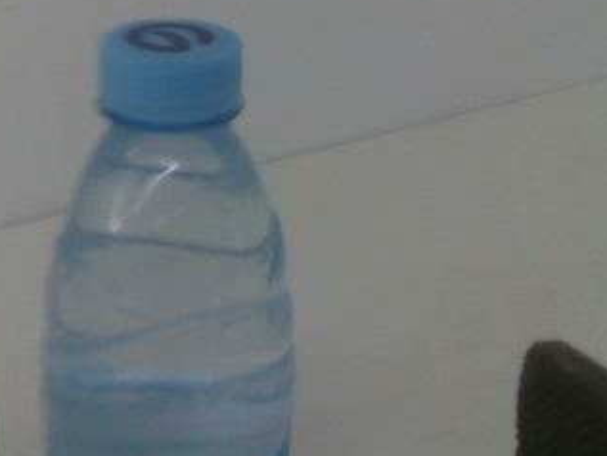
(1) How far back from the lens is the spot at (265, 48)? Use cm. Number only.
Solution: 47.4
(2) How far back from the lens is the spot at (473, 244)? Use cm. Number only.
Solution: 46.0
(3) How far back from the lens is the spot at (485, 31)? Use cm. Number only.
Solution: 55.9
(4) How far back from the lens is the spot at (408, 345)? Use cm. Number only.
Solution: 38.6
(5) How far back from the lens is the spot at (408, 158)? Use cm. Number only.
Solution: 54.7
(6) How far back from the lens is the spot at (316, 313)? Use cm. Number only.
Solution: 40.3
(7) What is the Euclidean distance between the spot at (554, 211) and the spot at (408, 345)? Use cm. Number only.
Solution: 15.4
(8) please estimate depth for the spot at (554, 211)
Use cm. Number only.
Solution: 49.3
